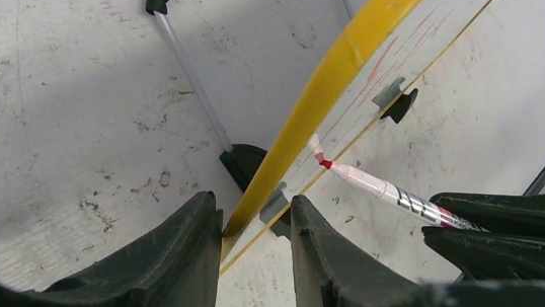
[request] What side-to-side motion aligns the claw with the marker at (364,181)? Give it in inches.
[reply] Just about 2.0 inches right.
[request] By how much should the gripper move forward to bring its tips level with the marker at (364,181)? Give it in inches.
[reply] 1.5 inches along the approach axis.
